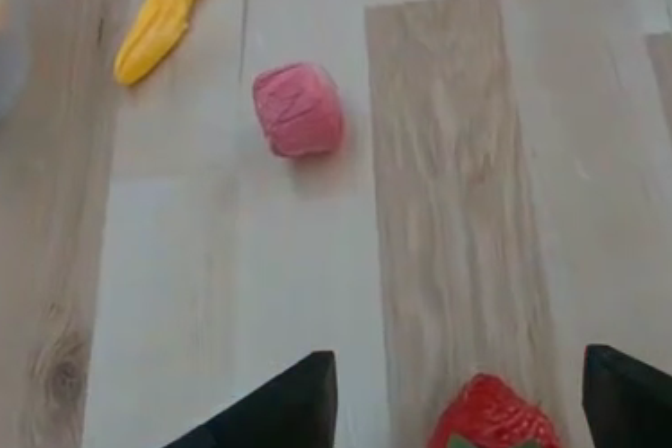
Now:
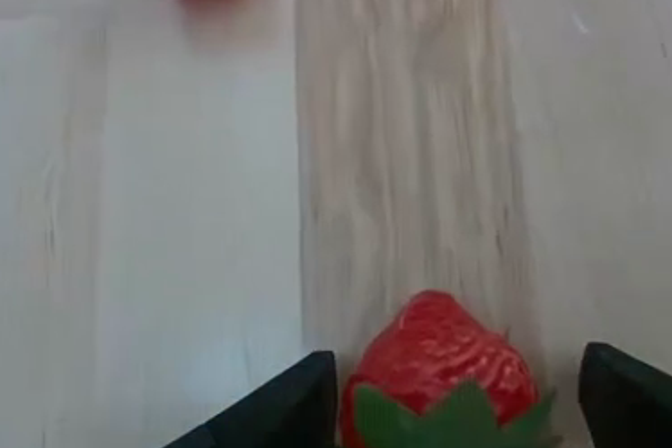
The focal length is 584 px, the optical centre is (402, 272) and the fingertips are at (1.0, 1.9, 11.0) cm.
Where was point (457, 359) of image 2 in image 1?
[507, 423]
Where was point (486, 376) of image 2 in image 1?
[526, 435]
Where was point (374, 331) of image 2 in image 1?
[441, 404]
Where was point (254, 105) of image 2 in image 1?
[346, 237]
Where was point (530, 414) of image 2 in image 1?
out of view
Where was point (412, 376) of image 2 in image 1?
[476, 434]
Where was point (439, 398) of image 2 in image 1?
out of view
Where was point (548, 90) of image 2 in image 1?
[563, 220]
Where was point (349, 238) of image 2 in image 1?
[419, 333]
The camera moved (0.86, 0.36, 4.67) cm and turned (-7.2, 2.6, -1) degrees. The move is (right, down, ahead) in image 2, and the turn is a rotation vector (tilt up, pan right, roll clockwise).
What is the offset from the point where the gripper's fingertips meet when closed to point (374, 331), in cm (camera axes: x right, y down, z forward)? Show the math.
In image 1: (441, 404)
Lens distortion: small
Corrected for the turn = (441, 404) rotated by (7.2, -2.6, 1) degrees = (412, 329)
Disparity in x = 412 - 374 = 38 px
Pixels from centre = 412 - 402 = 10 px
Depth = (focal length * move right - pixels from centre * move ahead) / disparity = (584 * 0.86 - 10 * 4.67) / 38 = (502.24 - 46.7) / 38 = 455.54 / 38 = 12.0 cm
Right of the camera = (x - centre x) * depth / focal length = (374 - 402) * 12.0 / 584 = -0.6 cm
Down from the camera = (y - centre y) * depth / focal length = (331 - 272) * 12.0 / 584 = 1.2 cm
Offset = (right, down, depth) - fingertips = (-0.6, 1.2, 12.0) - (1.0, 1.9, 11.0) = (-1.6, -0.7, 1.0) cm
Between the fingers? maybe
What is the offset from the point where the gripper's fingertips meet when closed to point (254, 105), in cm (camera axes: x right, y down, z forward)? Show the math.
In image 1: (346, 237)
Lens distortion: small
Corrected for the turn = (346, 237) rotated by (7.2, -2.6, 1) degrees = (319, 161)
Disparity in x = 319 - 254 = 65 px
Pixels from centre = 319 - 402 = -83 px
Depth = (focal length * move right - pixels from centre * move ahead) / disparity = (584 * 0.86 - (-83) * 4.67) / 65 = (502.24 - (-387.61)) / 65 = 889.85 / 65 = 13.7 cm
Right of the camera = (x - centre x) * depth / focal length = (254 - 402) * 13.7 / 584 = -3.5 cm
Down from the camera = (y - centre y) * depth / focal length = (105 - 272) * 13.7 / 584 = -3.9 cm
Offset = (right, down, depth) - fingertips = (-3.5, -3.9, 13.7) - (1.0, 1.9, 11.0) = (-4.5, -5.8, 2.7) cm
Between the fingers? no
